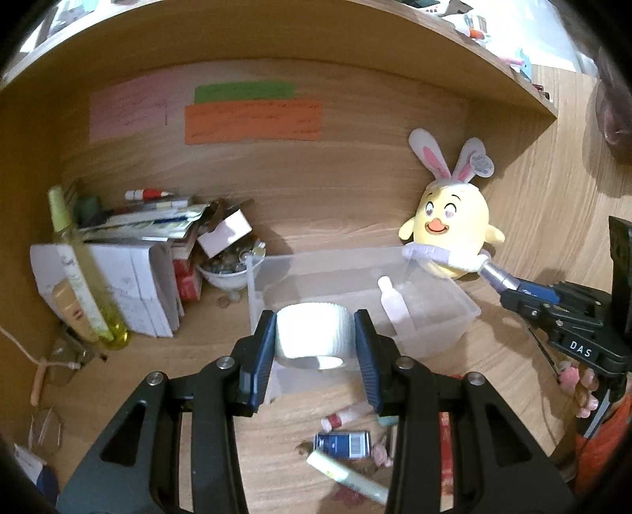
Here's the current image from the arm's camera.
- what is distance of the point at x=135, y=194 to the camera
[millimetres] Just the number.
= 291
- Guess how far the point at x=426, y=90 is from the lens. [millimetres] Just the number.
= 337
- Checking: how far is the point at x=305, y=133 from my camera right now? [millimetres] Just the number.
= 341
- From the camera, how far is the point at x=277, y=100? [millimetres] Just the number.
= 300
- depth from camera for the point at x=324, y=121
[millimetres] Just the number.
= 338
